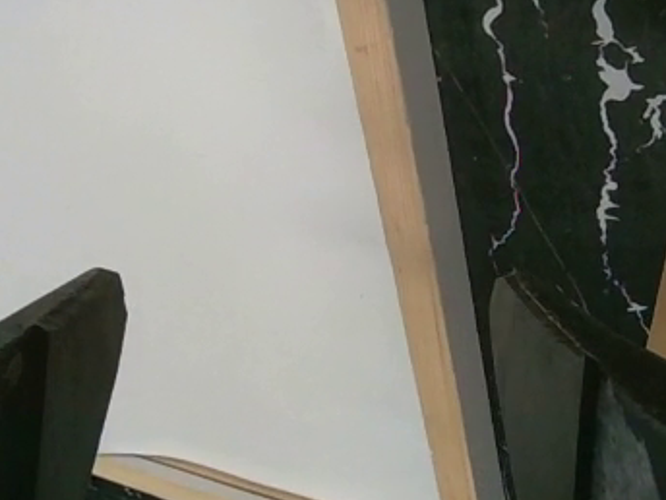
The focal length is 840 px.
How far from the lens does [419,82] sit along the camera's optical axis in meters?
0.23

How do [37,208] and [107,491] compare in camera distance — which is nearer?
[37,208]

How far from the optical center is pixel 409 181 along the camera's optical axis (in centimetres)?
23.4

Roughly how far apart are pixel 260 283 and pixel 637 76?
0.16 metres

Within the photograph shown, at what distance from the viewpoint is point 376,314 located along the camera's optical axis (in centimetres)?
29.4

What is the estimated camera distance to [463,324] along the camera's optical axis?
0.874 feet

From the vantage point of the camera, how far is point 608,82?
0.21m

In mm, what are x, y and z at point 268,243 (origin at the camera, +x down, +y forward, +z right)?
(-3, 307, -24)

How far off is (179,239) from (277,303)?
0.05m

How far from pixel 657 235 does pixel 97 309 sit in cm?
15.5

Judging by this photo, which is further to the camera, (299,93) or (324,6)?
(299,93)

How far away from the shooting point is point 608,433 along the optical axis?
0.283 feet

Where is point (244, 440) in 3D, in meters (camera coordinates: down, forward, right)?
(0.083, 0.373, -0.038)

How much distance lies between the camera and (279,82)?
0.868 ft

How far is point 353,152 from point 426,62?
4.4 cm

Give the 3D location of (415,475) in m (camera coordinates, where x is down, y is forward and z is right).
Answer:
(0.085, 0.323, 0.031)

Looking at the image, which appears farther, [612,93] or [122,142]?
[122,142]

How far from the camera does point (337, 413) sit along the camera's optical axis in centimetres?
32.9

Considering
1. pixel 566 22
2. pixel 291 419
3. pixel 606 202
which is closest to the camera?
pixel 566 22

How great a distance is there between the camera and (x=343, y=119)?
258 mm

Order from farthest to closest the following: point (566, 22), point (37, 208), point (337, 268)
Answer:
point (37, 208) → point (337, 268) → point (566, 22)

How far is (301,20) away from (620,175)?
0.10 meters

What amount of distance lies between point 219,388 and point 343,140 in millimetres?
146
